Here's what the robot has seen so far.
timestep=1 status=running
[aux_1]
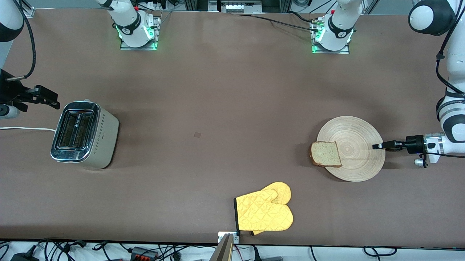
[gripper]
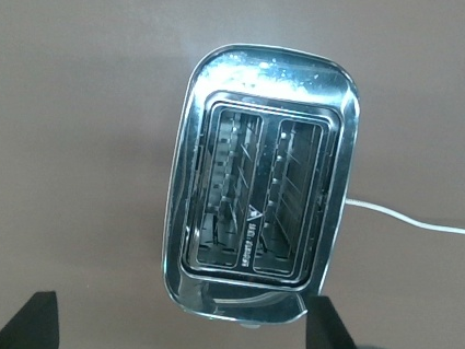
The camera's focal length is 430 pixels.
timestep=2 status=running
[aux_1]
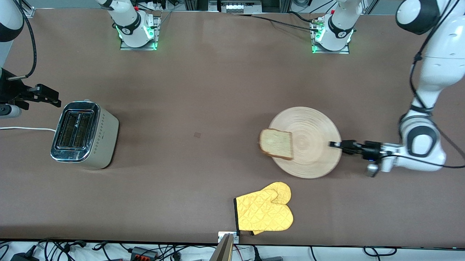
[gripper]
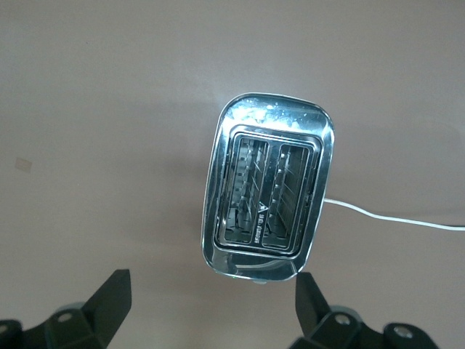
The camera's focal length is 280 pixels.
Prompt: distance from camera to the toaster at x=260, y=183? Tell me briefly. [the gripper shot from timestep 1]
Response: Close to 37.1 cm.

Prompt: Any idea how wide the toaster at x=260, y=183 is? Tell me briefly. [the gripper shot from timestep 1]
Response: I'd estimate 15.5 cm.

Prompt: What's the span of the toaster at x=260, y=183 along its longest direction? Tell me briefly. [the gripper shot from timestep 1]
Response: Looks like 24.9 cm.

